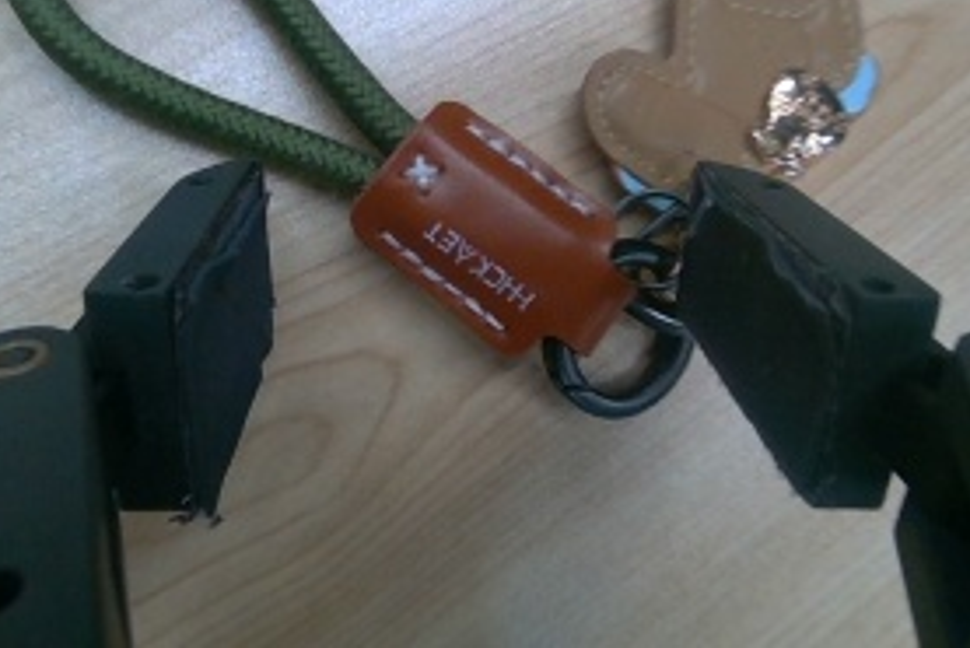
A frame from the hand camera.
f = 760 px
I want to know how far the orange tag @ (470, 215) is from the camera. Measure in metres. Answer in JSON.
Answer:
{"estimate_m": 0.11}
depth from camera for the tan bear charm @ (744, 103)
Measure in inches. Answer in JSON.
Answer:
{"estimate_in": 5}
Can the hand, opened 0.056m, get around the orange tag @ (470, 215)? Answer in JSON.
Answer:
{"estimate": true}
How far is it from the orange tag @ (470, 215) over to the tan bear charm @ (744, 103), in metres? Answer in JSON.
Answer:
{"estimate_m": 0.05}
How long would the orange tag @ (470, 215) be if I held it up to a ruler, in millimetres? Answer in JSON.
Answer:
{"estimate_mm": 40}
